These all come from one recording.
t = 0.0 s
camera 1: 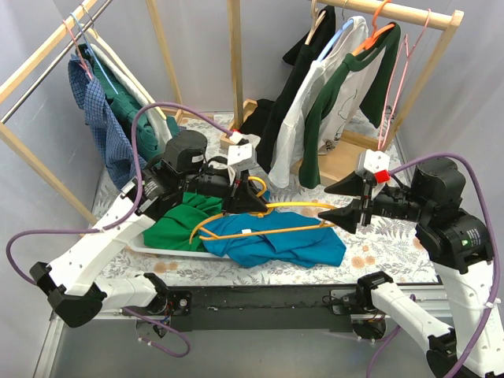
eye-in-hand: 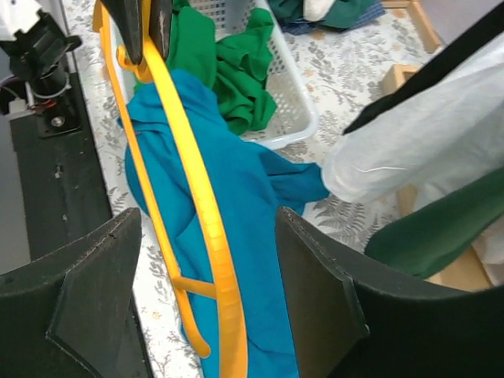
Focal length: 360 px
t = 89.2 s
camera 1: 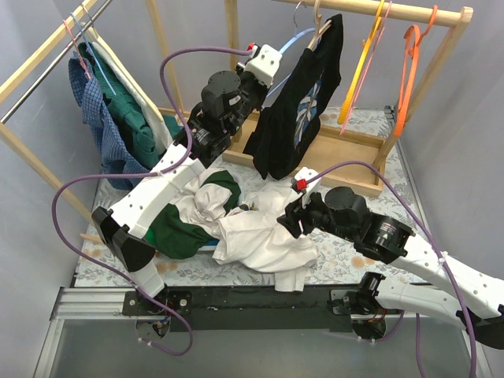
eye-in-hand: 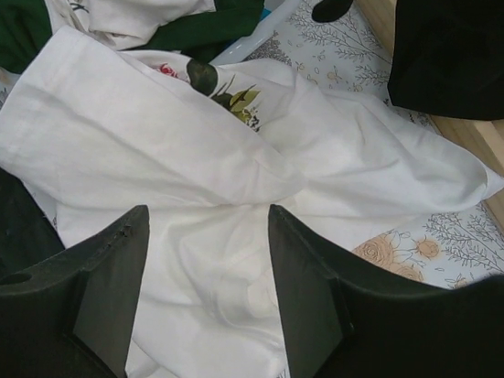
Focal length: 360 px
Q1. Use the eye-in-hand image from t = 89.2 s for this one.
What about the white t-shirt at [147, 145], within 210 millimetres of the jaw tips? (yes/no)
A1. yes

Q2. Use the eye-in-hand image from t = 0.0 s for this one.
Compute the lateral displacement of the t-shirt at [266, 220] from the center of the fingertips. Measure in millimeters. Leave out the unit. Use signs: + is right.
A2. 71

